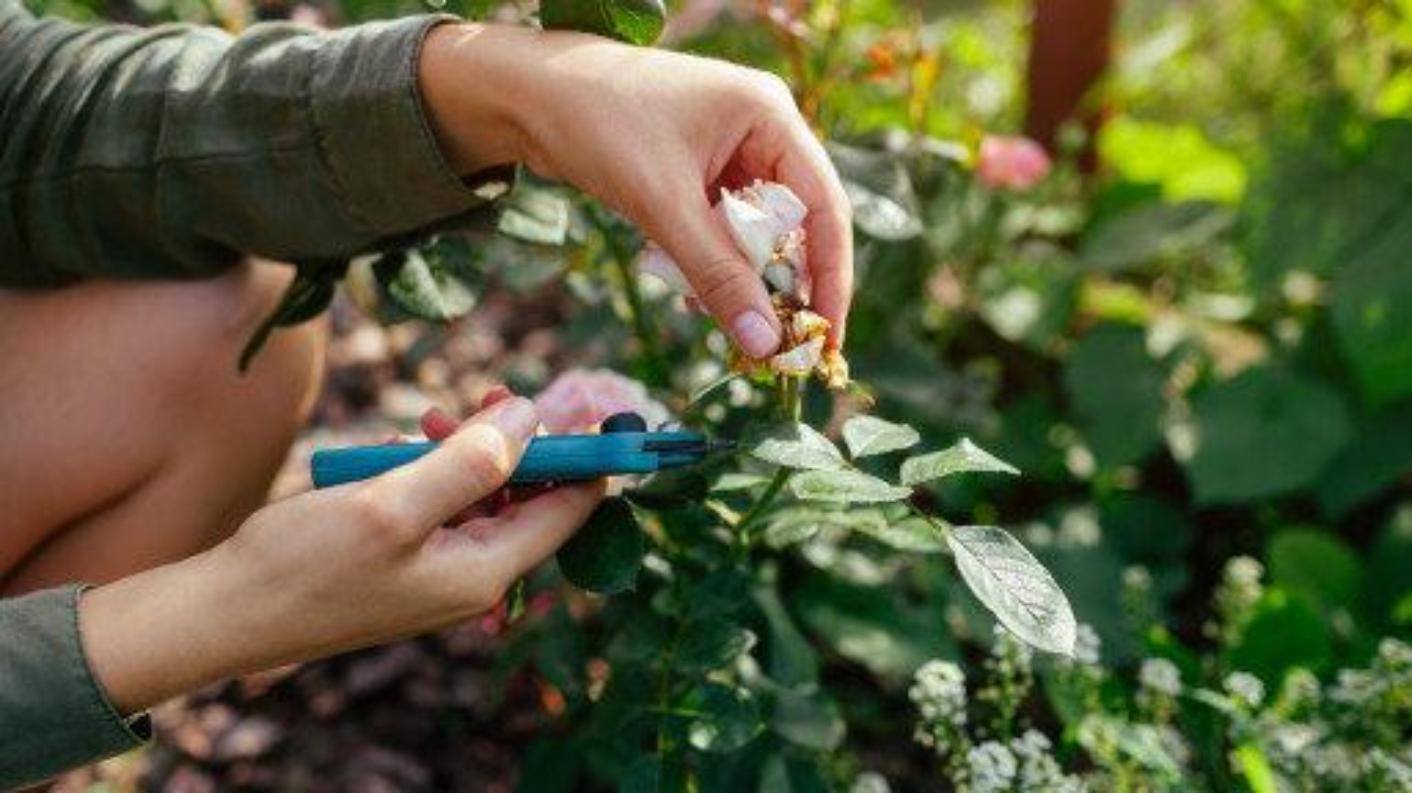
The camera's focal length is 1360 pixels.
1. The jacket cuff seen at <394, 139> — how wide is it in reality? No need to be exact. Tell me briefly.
The jacket cuff seen at <394, 139> is approximately 9cm in width.
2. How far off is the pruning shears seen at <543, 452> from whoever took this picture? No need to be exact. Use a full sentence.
In camera coordinates, the pruning shears seen at <543, 452> have a depth of 51cm.
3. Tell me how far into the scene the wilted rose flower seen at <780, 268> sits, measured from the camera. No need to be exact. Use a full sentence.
Measured from the camera, the wilted rose flower seen at <780, 268> is 50cm away.
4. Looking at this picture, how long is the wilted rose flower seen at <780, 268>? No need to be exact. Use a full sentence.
The true length of the wilted rose flower seen at <780, 268>, not its pixel size, is 8cm.
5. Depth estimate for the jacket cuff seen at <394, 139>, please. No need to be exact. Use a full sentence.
The scene depth at the jacket cuff seen at <394, 139> is 56cm.
